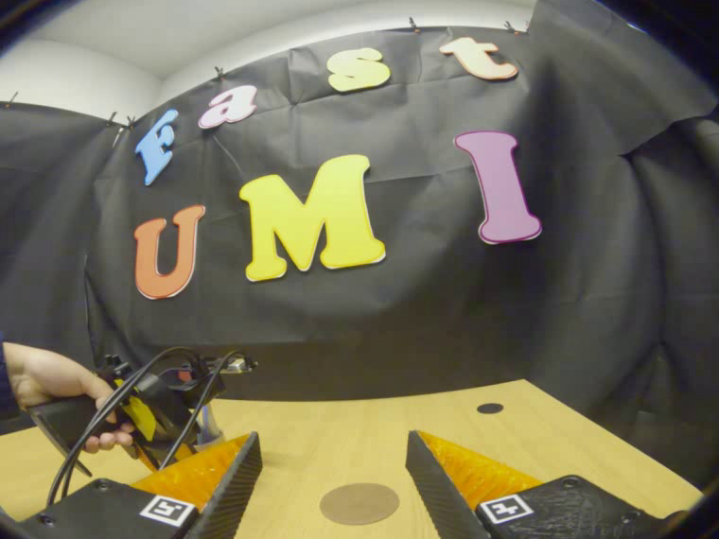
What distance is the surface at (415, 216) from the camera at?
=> 0.669 m.
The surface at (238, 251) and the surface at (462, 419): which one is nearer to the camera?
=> The surface at (462, 419).
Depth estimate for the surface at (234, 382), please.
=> 0.703 m.
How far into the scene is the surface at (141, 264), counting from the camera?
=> 0.853 m.
